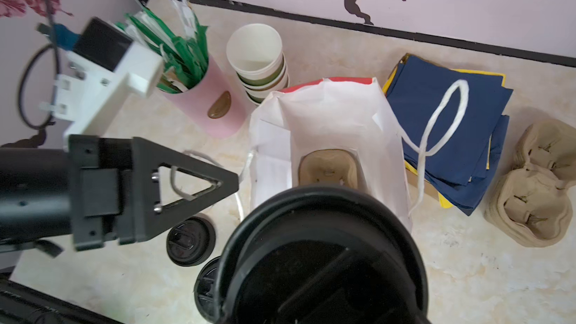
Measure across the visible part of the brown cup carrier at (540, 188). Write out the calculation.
Actual size: about 22.4 cm
Opposite edges: (515, 240), (572, 126)
Size in the image = sqrt((572 - 515)^2 + (240 - 126)^2) = 127 px
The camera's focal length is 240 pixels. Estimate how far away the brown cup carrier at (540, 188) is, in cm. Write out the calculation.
Distance from the camera = focal length * actual size / size in the image = 240 * 22.4 / 127 = 42.3 cm
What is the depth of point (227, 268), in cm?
9.2
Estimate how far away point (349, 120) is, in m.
0.338
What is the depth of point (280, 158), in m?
0.267
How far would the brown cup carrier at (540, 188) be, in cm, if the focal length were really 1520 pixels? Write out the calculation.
Distance from the camera = focal length * actual size / size in the image = 1520 * 22.4 / 127 = 268.1 cm
